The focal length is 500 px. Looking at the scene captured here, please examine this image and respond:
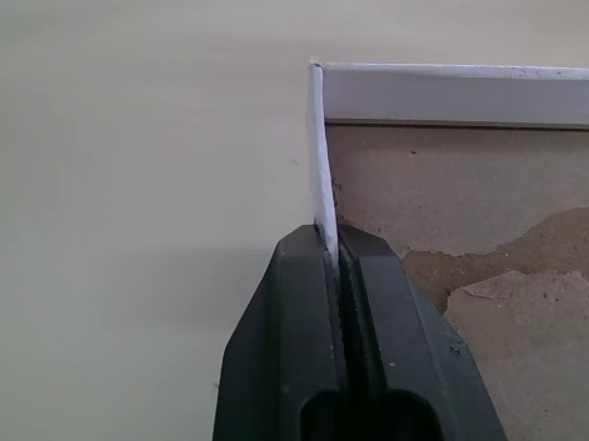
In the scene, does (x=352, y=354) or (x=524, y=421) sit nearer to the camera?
(x=352, y=354)

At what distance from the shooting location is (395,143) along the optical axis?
11.7cm

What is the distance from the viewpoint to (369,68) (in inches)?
4.23

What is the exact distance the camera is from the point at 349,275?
0.072 m

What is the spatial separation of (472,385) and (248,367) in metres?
0.027

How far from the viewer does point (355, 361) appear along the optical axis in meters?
0.063

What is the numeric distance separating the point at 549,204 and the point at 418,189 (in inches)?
1.22

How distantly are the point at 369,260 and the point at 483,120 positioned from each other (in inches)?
2.56

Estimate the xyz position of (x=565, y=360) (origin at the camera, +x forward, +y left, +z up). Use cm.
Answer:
(9.8, -5.3, -2.7)

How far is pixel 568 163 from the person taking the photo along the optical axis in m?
0.120

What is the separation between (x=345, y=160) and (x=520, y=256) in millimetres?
43

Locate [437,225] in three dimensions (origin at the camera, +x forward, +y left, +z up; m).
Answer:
(0.109, -0.031, -0.001)

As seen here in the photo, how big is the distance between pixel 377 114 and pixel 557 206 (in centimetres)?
4.6

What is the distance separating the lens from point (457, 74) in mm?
109

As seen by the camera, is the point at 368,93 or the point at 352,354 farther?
the point at 368,93

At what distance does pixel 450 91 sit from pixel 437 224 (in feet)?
0.100

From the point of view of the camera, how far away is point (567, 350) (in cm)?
9.9

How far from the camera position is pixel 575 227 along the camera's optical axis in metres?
0.112

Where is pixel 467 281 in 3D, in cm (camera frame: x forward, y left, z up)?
(10.4, -3.6, -1.3)

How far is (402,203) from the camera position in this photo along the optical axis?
4.35 inches

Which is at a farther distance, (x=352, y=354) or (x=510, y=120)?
(x=510, y=120)
